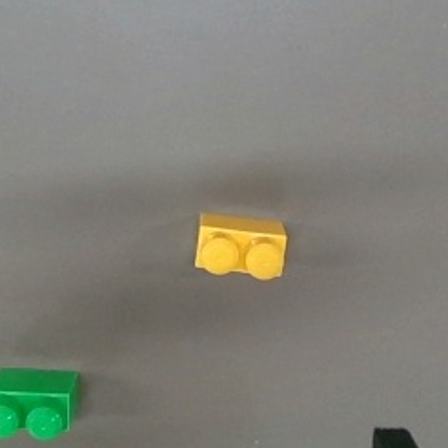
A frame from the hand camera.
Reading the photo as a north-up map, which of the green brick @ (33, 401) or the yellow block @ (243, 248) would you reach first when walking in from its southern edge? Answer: The green brick.
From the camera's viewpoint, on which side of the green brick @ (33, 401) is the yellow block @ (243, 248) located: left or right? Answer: Right.
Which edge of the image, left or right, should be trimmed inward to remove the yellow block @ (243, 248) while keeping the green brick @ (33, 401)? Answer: Right.
